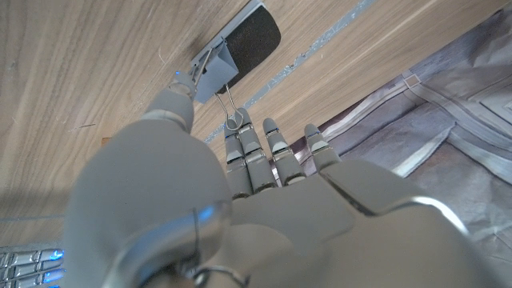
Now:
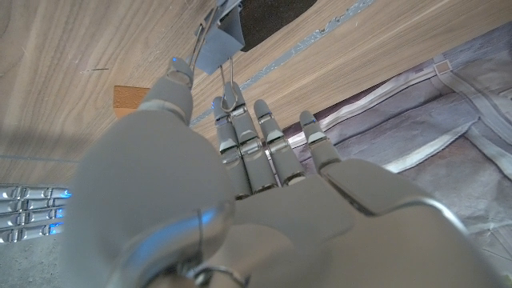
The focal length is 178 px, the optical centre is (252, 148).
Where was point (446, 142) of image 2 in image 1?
[431, 150]
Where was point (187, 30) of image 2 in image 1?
[166, 81]
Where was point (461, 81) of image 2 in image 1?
[431, 91]
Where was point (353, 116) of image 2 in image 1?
[339, 134]
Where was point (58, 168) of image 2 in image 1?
[49, 224]
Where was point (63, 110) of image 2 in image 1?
[53, 167]
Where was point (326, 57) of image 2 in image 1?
[301, 86]
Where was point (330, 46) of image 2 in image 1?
[302, 77]
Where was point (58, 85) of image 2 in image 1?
[47, 145]
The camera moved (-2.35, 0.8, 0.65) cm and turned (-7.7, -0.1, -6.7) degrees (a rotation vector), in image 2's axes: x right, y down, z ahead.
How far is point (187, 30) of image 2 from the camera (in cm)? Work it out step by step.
Match in image 1: (166, 81)
Lens distortion: small, but non-square pixels can throw off triangulation
Depth by eye: about 22.8 cm
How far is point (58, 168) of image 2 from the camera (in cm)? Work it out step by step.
Match in image 1: (49, 224)
Lens distortion: small, but non-square pixels can throw off triangulation
Depth by eye: about 49.1 cm
